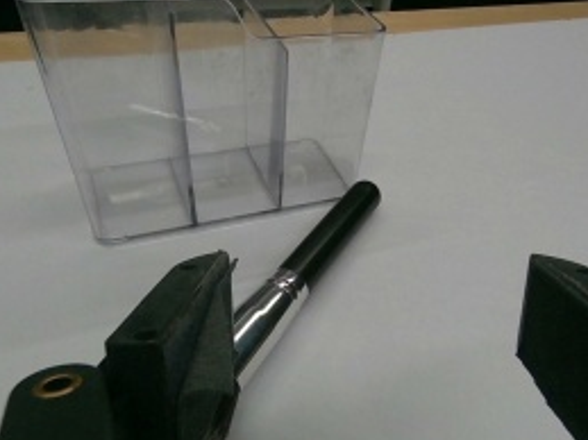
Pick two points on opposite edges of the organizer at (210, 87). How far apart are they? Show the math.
Actual size ≈ 12.3 cm
Edges: (55, 117), (366, 117)
Size in the image = 366 - 55 = 311 px
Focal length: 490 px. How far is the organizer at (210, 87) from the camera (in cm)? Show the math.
Distance = focal length × actual size / size in the image = 490 × 12.3 / 311 = 19.4 cm
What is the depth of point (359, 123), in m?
0.223
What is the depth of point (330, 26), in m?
0.232
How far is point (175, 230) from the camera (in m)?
0.222
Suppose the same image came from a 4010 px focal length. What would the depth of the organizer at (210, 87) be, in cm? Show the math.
Distance = focal length × actual size / size in the image = 4010 × 12.3 / 311 = 158.6 cm
